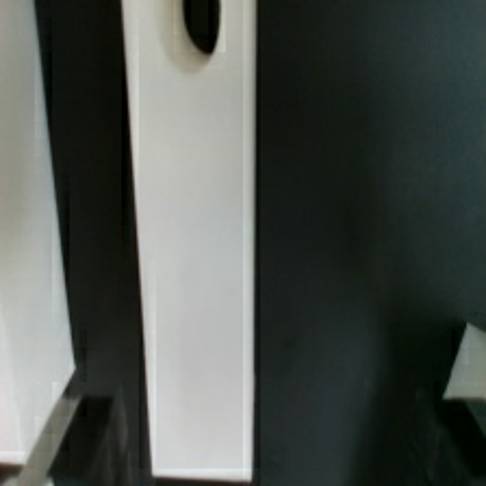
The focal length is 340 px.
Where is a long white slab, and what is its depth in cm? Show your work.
Position in the image: (192, 261)
Endpoints: (137, 240), (252, 240)
Apparent span = 252 − 137 = 115 px
Real span ≈ 3.1 cm
Depth = focal length × real span / apparent span = 340 × 3.1 / 115 = 9.2 cm
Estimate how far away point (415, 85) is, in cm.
10.9
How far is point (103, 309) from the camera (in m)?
0.130
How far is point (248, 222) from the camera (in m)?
0.089
